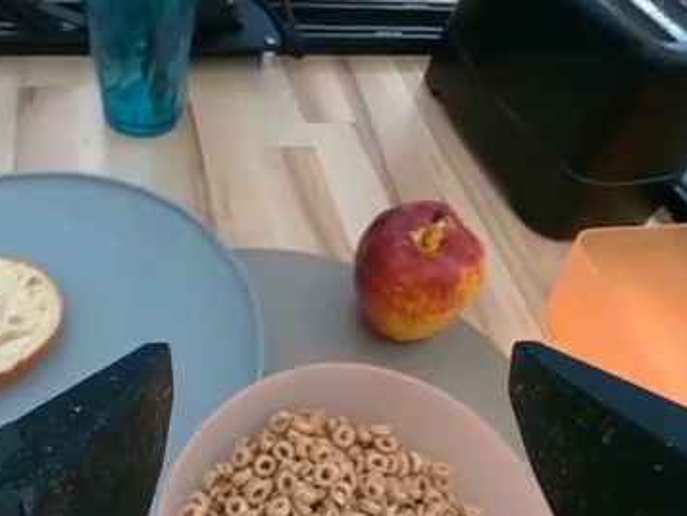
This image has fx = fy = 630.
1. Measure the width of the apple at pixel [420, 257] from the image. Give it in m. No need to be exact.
0.08 meters
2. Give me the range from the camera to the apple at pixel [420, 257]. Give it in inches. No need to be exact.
14 inches
